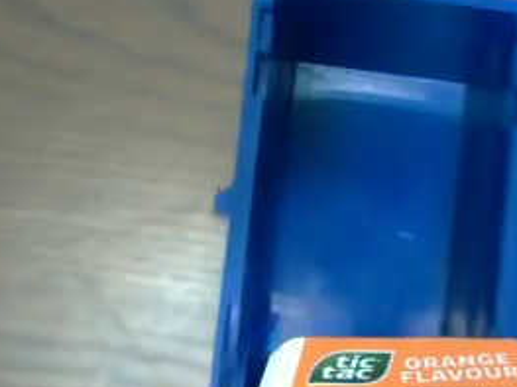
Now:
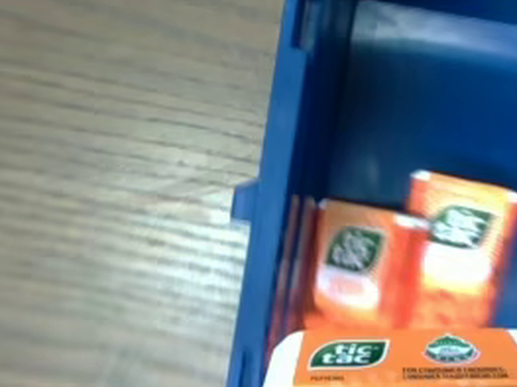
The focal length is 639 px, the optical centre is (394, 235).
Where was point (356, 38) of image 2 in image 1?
[297, 90]
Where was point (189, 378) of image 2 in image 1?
[178, 367]
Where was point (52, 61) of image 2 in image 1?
[56, 120]
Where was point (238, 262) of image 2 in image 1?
[214, 271]
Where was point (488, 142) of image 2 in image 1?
[402, 164]
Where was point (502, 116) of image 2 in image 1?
[411, 145]
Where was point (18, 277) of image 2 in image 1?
[30, 294]
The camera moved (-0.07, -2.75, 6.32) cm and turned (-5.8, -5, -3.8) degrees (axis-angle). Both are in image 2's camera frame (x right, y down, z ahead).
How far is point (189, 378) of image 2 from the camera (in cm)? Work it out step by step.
Same point in image 1: (178, 367)
Lens distortion: small
Without the rotation = (178, 367) rotated by (5.8, 5, 3.8) degrees = (235, 286)
Parallax in y = 286 - 378 = -92 px
Pixels from centre = 286 - 235 = 51 px
Depth = (focal length * move down - pixels from centre * move ahead) / parallax = (639 * (-2.75) - 51 * 6.32) / (-92) = (-1757.25 - 322.32) / (-92) = -2079.57 / (-92) = 22.6 cm
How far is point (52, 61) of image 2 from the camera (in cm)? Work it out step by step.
Same point in image 1: (56, 120)
Lens distortion: small
Without the rotation = (56, 120) rotated by (5.8, 5, 3.8) degrees = (127, 38)
Parallax in x = 127 - 52 = 75 px
Pixels from centre = 127 - 394 = -267 px
Depth = (focal length * move right - pixels from centre * move ahead) / parallax = (639 * (-0.07) - (-267) * 6.32) / 75 = (-44.73 - (-1687.44)) / 75 = 1642.71 / 75 = 21.9 cm
